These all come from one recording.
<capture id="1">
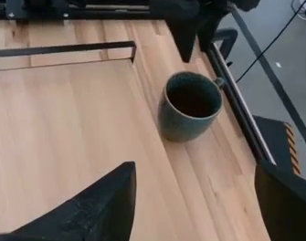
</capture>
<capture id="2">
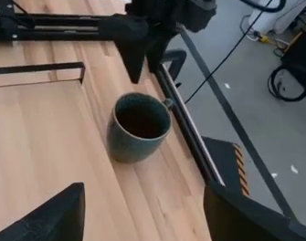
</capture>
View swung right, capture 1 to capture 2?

yes

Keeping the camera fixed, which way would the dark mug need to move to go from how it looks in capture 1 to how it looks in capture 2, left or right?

left

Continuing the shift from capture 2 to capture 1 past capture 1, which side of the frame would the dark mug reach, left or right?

right

